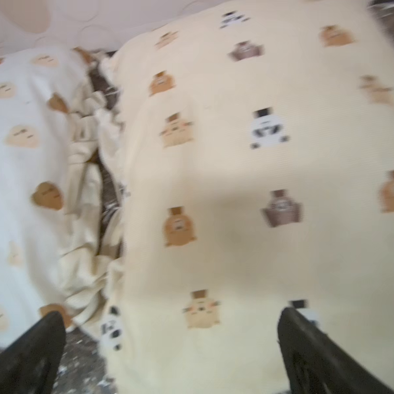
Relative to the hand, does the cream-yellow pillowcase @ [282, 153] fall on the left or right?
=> right
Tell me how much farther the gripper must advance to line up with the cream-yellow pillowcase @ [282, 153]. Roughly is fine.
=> 5 inches
